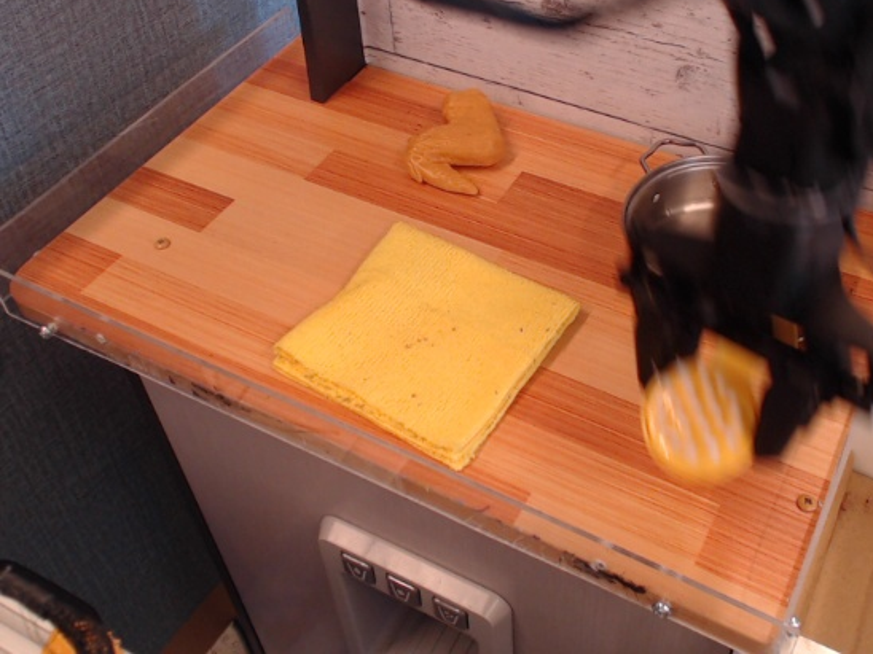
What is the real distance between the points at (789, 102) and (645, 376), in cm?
13.3
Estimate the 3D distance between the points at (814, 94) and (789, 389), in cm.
10.2
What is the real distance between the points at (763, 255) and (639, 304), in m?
0.06
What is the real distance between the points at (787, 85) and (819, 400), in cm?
11.3
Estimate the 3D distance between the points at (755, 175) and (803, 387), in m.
0.07
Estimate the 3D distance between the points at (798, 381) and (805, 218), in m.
0.06
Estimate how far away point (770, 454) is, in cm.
34.0
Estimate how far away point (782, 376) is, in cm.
31.7
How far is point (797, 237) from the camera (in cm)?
29.2
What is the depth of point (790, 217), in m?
0.28
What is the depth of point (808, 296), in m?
0.32
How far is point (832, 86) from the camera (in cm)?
26.8
